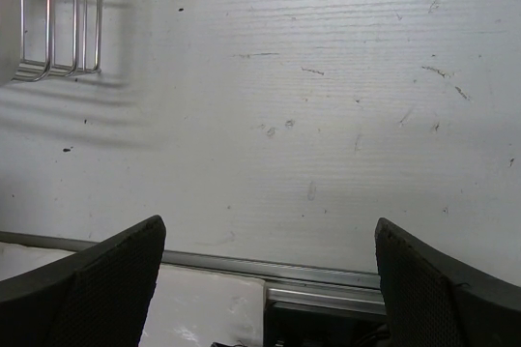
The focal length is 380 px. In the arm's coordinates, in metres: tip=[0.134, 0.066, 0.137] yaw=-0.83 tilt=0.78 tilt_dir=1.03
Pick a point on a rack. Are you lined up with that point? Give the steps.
Rack: pixel (59, 3)
Spot straight below the gripper: (325, 181)
Gap right in the picture ≈ -0.221 m
Gap up in the picture ≈ 0.137 m
Picture right, in the arm's axes = (cos(yaw), sin(yaw)) = (cos(-0.83), sin(-0.83)) = (0.675, -0.738)
Picture up, in the arm's axes = (-sin(yaw), cos(yaw)) = (0.738, 0.675)
Move = gap right × picture right + gap up × picture up = -0.221 × (0.675, -0.738) + 0.137 × (0.738, 0.675) = (-0.048, 0.256) m
New position = tip + move = (0.134, 0.066) + (-0.048, 0.256) = (0.086, 0.322) m
Distance to move = √((-0.048)² + 0.256²) = 0.260 m
Lined up (within 0.02 m)? 0.260 ≥ 0.02, so no
